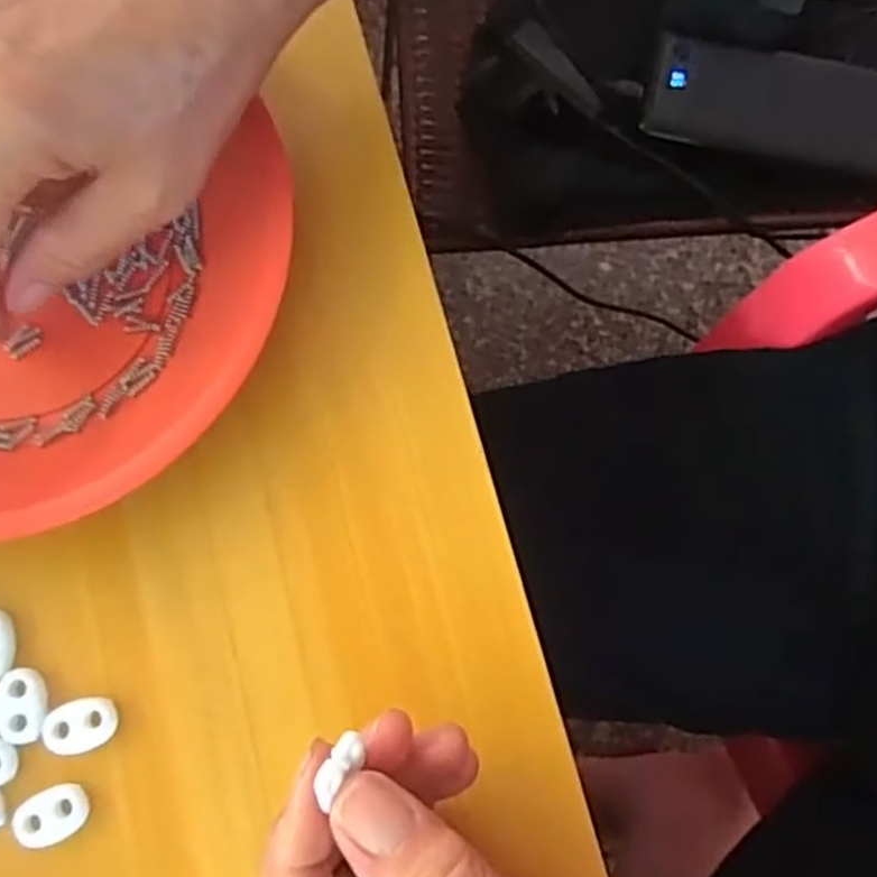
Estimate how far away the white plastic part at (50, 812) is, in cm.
25.8
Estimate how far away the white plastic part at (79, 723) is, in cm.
26.2
